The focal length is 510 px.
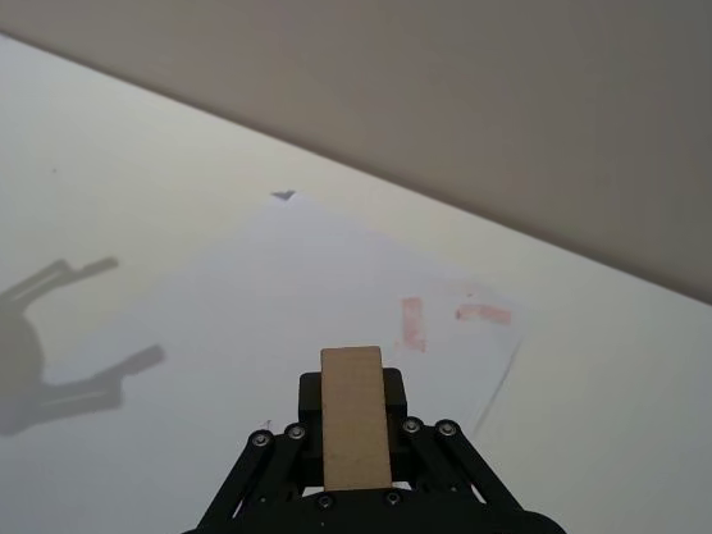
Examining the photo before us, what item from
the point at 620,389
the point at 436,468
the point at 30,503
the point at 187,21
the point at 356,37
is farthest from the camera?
the point at 187,21

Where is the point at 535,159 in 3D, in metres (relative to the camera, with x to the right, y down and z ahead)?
(0.123, -0.074, 0.347)

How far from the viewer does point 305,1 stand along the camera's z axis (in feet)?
1.175

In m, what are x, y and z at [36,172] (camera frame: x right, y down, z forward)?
(-0.254, -0.075, 0.387)

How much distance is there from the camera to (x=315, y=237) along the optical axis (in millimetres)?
359

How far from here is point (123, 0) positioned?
0.444m

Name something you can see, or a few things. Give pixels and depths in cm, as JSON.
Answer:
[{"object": "stamp", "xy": [354, 416], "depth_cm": 14.5}, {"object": "paper", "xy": [301, 296], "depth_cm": 32.1}]

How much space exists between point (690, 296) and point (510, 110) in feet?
0.583

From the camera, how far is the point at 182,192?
15.06 inches

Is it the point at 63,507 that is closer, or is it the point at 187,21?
the point at 63,507

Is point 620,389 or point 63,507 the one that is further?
point 620,389

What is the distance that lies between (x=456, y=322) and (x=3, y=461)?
9.88 inches

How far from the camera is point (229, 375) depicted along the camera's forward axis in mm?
277

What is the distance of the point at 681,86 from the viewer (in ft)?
0.911

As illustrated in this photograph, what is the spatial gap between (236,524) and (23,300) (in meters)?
0.268

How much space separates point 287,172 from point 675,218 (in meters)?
0.277

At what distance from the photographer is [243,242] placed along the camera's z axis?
35.0 centimetres

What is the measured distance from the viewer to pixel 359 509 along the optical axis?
0.109 m
